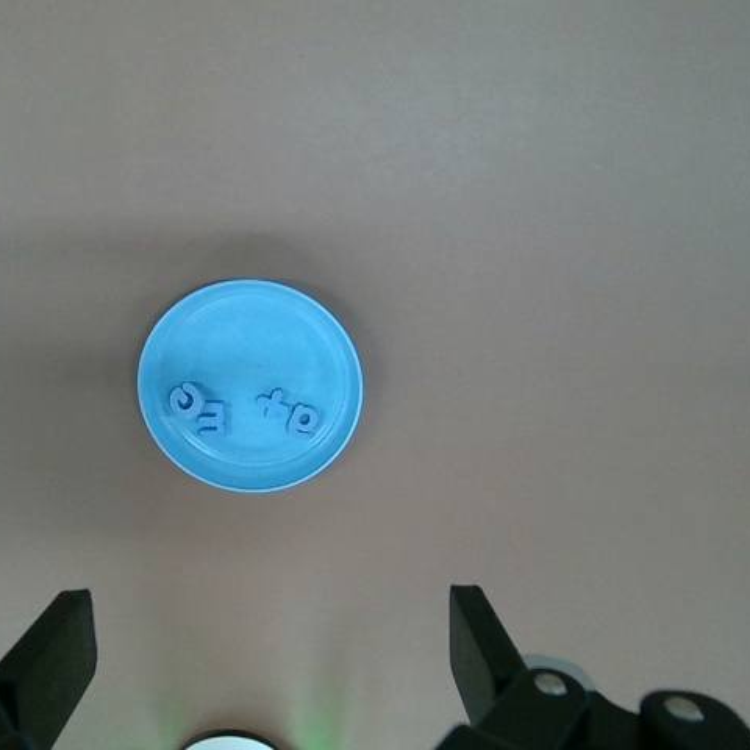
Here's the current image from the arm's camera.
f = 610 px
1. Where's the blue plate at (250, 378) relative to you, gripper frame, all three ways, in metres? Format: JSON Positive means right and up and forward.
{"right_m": -0.040, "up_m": 0.013, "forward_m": 0.391}
